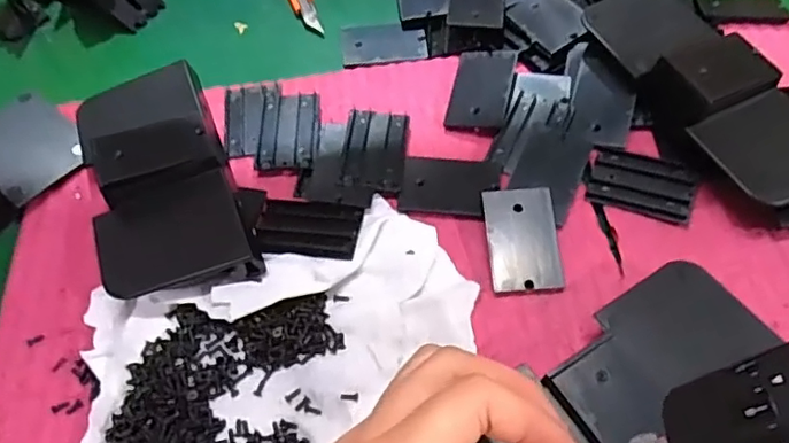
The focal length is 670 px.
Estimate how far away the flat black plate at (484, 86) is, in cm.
40.3
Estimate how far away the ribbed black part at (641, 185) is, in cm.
36.5
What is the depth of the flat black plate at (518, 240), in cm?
34.5
